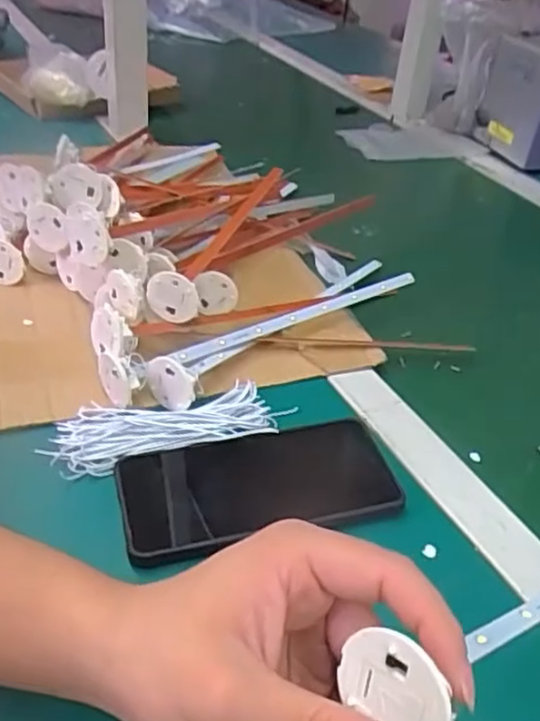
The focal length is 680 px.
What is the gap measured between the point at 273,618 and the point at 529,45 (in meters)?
0.869

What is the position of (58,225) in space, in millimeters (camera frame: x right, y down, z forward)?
(-159, -101, 517)

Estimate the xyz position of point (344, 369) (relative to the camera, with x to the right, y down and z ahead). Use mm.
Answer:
(56, 7, 506)

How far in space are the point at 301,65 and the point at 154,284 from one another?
796mm

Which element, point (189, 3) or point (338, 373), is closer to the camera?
point (338, 373)

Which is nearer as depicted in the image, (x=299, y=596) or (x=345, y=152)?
(x=299, y=596)

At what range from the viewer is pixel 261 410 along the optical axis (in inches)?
17.82

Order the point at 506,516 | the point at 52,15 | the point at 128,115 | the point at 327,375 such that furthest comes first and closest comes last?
the point at 52,15, the point at 128,115, the point at 327,375, the point at 506,516

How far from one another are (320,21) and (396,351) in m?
0.995

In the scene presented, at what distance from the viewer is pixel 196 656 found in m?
0.208

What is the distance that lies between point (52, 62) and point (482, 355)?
2.091ft

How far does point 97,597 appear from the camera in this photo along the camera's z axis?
0.245 meters

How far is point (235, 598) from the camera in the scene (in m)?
0.221

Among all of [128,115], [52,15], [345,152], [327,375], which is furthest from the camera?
[52,15]

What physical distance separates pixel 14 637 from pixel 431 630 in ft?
0.502

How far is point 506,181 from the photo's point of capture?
0.874m

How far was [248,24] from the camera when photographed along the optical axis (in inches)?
48.55

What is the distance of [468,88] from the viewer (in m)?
0.944

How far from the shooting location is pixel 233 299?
1.740 ft

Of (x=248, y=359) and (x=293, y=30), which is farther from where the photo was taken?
(x=293, y=30)

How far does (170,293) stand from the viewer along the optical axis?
0.476 metres

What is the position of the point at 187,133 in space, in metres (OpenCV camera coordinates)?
(-0.109, -0.299, 0.909)

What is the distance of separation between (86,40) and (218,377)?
89.3 cm
